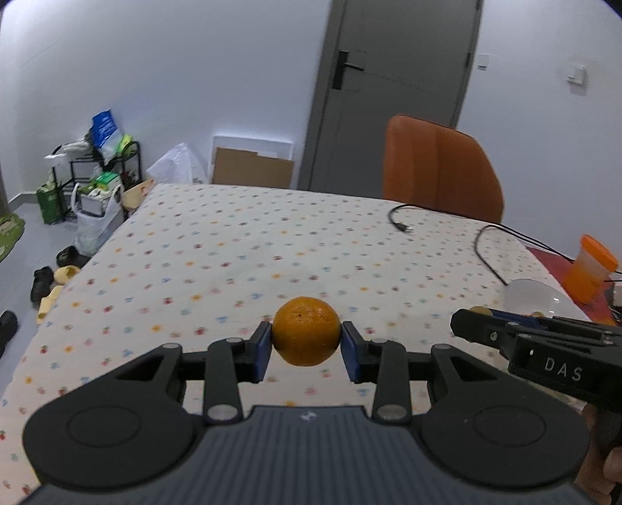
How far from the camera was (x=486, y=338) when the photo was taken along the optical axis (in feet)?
0.428

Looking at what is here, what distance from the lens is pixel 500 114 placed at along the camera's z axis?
3.566 feet

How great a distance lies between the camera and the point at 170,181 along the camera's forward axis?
4.476 feet

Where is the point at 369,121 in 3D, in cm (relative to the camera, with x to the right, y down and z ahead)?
(34.8, -78.1, 147.9)

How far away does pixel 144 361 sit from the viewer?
0.080m

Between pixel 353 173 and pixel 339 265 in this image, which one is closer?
pixel 339 265

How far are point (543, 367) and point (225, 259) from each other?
282 millimetres

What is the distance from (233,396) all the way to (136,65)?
6.071 feet

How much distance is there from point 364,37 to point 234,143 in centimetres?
94.4

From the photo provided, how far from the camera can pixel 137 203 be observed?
140.6 cm

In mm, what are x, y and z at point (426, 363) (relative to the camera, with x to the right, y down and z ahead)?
(42, 37, 91)

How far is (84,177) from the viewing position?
143.7cm

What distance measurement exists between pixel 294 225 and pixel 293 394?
234mm

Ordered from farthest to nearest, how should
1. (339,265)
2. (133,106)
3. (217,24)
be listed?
(133,106), (217,24), (339,265)

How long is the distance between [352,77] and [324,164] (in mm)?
540

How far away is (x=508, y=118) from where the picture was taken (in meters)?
1.028

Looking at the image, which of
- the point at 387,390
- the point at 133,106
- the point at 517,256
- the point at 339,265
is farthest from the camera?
the point at 133,106

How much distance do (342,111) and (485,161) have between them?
3.268 ft

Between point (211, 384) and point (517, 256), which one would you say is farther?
point (517, 256)

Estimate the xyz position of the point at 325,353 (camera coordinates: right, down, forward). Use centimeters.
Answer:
(0.8, 4.5, 13.5)

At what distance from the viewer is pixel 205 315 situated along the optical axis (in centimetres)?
22.7

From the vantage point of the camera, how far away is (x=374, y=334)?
0.243m

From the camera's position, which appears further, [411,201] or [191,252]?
[411,201]
